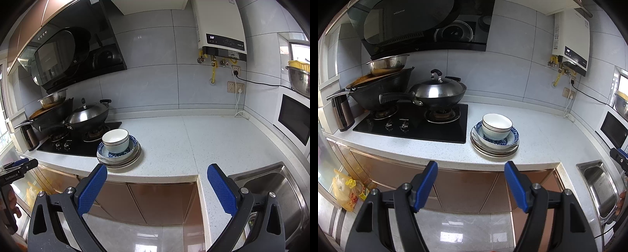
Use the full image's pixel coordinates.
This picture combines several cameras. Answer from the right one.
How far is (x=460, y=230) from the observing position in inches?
29.14

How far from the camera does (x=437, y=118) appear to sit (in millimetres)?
601

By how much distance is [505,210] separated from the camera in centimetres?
80.4

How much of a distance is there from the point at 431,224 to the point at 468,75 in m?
1.231

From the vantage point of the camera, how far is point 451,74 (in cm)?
74.5

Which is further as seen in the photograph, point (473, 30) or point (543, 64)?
point (543, 64)

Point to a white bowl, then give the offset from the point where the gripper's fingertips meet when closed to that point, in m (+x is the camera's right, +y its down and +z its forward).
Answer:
(497,125), offset (0.093, -0.053, 0.288)

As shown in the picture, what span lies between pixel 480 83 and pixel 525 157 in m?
0.582

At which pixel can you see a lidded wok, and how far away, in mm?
(436, 93), 473 mm

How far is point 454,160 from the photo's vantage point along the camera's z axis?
15.76 inches

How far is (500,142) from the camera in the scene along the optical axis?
1.430 ft

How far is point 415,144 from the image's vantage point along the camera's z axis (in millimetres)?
442

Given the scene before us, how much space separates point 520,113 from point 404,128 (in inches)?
28.81

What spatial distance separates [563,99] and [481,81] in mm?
769

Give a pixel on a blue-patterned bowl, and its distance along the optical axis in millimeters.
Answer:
(512, 138), 439 millimeters

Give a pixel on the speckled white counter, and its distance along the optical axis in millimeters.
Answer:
(541,139), 548 millimeters

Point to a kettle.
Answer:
(342, 110)

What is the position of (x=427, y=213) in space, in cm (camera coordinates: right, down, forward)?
(-39.8, 74.8, 82.2)

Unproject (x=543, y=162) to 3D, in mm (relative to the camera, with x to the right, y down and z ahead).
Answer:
(302, 133, 418)

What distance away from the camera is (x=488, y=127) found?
404 mm

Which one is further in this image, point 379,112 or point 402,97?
point 379,112

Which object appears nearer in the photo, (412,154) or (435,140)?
(412,154)

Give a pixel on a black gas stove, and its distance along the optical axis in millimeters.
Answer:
(411, 124), 548 millimeters
